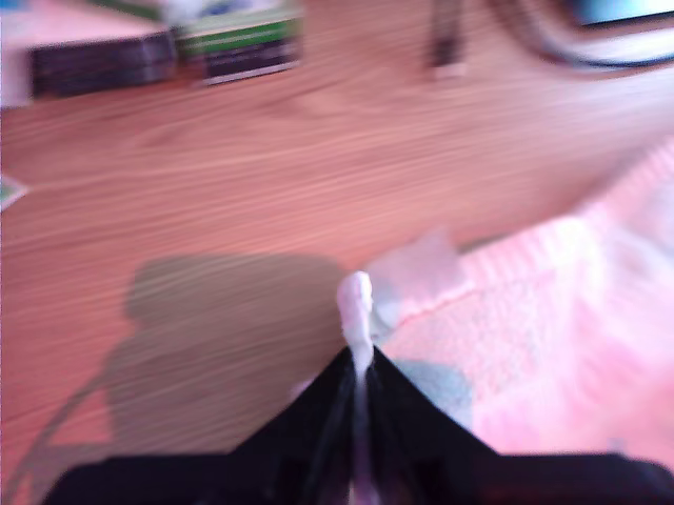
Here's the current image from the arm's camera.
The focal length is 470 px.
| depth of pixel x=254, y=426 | 16.7 cm |
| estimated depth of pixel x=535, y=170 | 22.4 cm |
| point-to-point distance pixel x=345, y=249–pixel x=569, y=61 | 16.7 cm |
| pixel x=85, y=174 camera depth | 20.5 cm |
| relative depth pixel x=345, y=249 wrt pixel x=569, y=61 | -5.7 cm |
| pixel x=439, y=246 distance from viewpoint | 20.1 cm |
